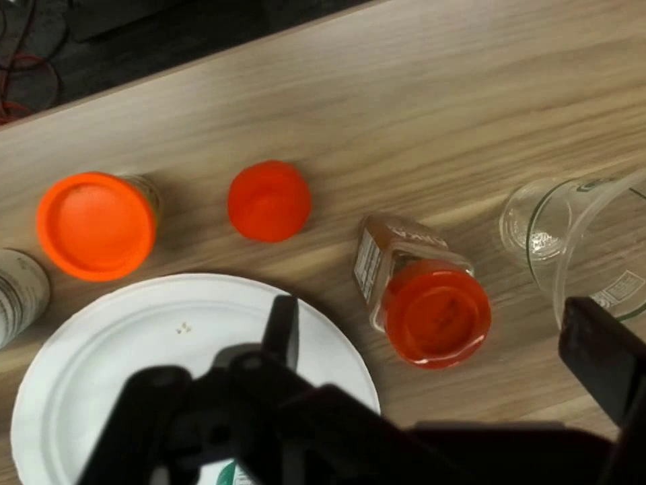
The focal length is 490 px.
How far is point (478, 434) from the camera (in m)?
0.09
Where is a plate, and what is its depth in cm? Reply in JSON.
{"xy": [170, 318], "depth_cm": 29.7}
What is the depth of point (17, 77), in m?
1.22
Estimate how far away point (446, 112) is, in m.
0.28
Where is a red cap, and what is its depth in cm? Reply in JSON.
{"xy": [269, 204], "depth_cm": 24.1}
